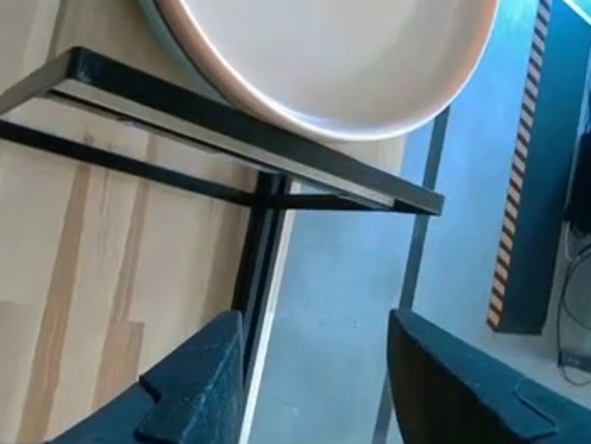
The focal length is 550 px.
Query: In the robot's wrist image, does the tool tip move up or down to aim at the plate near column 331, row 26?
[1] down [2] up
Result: [2]
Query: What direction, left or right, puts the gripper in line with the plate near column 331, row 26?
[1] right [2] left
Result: [1]
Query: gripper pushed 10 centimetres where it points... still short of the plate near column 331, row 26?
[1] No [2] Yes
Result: [2]
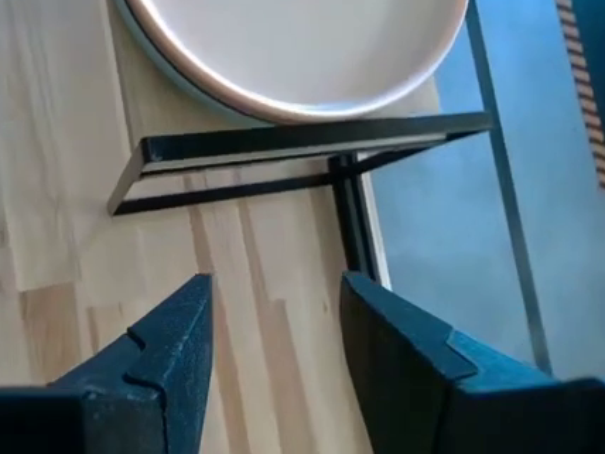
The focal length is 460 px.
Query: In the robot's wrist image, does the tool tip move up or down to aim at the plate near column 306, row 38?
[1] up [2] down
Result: [1]
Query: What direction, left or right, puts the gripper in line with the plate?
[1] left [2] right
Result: [2]
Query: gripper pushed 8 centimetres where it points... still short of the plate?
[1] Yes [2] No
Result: [1]
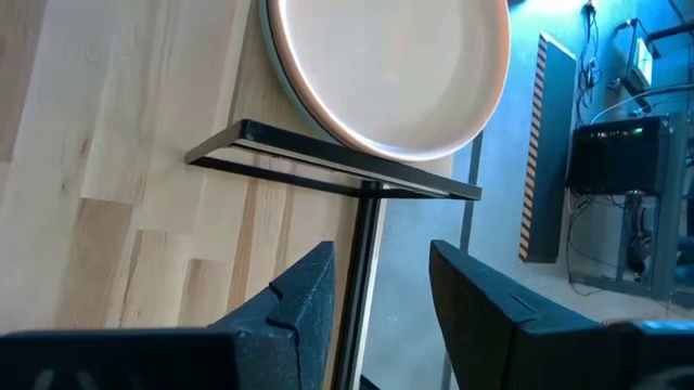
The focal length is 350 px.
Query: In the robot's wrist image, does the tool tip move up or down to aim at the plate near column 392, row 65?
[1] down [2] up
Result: [2]
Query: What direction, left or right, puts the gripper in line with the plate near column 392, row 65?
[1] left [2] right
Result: [2]
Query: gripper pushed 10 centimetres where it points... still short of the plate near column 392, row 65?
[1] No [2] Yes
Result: [2]
